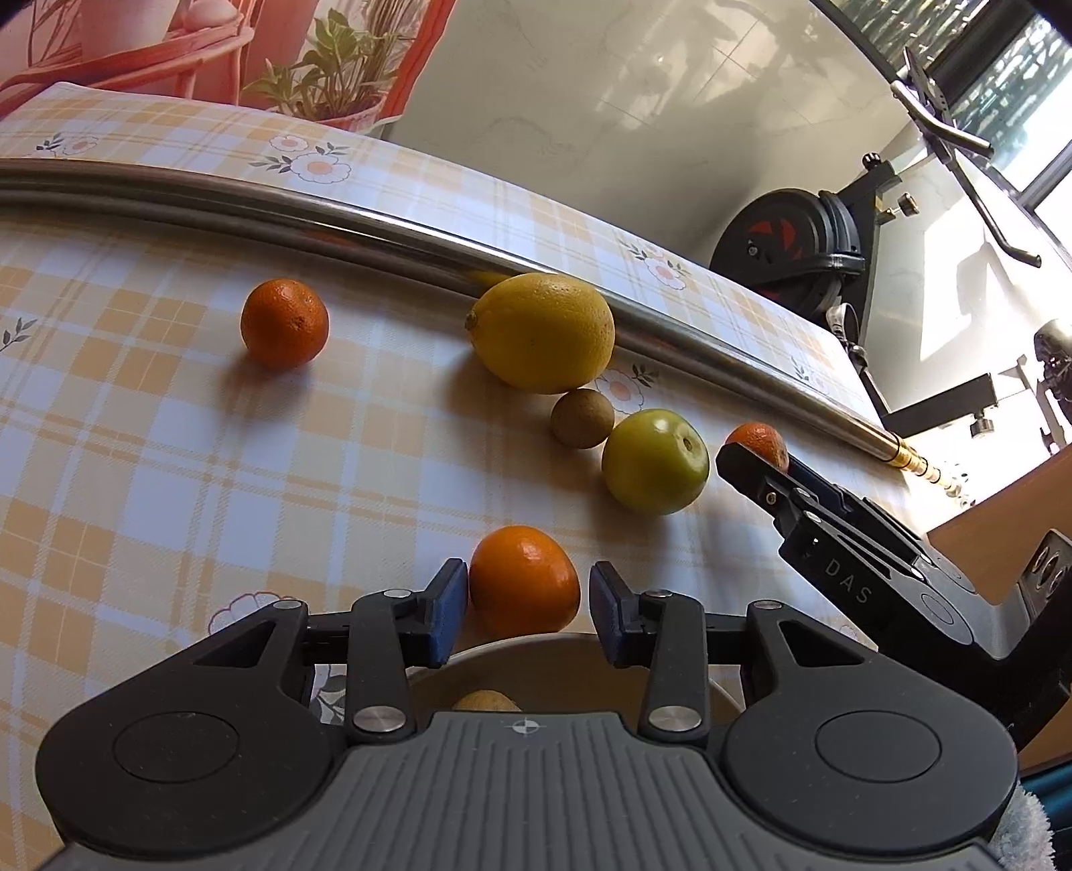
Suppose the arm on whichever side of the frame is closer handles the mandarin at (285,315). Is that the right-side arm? no
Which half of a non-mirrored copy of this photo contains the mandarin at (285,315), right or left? left
